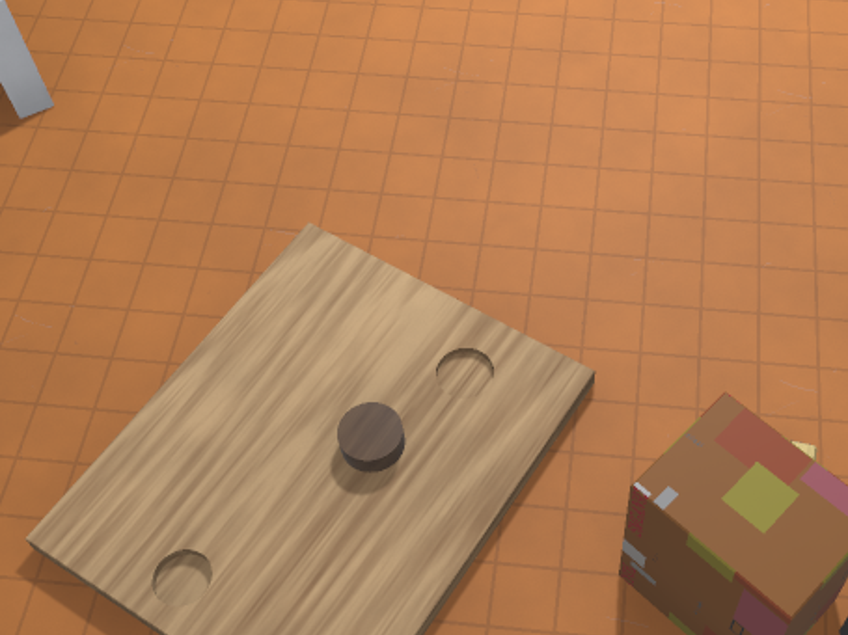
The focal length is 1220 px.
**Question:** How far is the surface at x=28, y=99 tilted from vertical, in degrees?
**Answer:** 0

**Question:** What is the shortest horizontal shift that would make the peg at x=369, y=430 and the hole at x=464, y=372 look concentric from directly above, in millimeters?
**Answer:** 57

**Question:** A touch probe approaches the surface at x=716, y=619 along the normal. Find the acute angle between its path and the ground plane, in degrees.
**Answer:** 0

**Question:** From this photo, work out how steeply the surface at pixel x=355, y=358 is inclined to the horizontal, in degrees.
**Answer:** 0

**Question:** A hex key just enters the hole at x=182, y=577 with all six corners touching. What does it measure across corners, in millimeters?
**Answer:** 27

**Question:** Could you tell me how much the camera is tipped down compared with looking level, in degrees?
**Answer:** 57

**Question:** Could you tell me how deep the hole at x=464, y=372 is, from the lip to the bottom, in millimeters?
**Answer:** 4

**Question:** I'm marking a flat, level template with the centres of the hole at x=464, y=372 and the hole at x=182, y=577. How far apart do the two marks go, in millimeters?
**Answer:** 161

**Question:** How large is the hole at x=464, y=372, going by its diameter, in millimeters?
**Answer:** 29

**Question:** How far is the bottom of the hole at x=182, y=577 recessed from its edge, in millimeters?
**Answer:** 6

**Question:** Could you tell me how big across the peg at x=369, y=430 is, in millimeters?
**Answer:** 31

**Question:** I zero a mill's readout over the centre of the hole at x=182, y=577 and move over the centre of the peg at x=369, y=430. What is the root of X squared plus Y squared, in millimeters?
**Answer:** 104

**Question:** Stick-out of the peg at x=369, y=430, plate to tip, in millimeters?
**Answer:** 12

